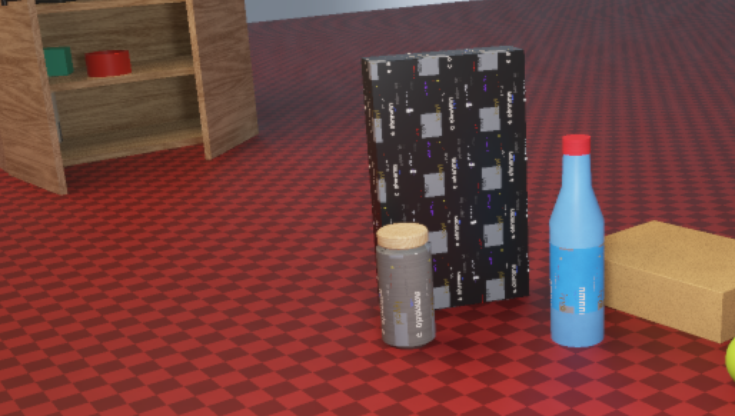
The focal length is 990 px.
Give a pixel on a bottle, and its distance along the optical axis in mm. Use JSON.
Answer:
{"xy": [576, 252], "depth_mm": 1058}

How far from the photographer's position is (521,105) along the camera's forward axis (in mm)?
1185

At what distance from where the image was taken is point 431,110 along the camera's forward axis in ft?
3.818

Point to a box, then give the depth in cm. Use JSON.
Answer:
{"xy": [454, 165], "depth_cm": 118.6}

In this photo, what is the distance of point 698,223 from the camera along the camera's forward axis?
1.496 metres

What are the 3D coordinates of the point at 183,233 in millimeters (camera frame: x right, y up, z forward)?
(-298, -42, 1639)

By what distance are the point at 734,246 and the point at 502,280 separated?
28.8 cm

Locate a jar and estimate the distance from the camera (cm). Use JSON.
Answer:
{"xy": [405, 285], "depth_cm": 108.9}

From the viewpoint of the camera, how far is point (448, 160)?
1.183m

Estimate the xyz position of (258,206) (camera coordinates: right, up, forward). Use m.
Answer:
(-0.192, 0.002, 1.774)

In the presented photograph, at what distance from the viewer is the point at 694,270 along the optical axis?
112.2cm

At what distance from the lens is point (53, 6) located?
2.144 meters

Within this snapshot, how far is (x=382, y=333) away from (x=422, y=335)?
1.94 inches

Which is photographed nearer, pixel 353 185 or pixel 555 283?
pixel 555 283

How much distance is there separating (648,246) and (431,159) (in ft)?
0.974

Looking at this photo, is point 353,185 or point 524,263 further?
point 353,185

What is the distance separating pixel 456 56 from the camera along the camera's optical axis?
3.786 ft

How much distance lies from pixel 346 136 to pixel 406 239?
1281mm

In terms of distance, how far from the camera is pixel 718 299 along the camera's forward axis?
105.5 centimetres
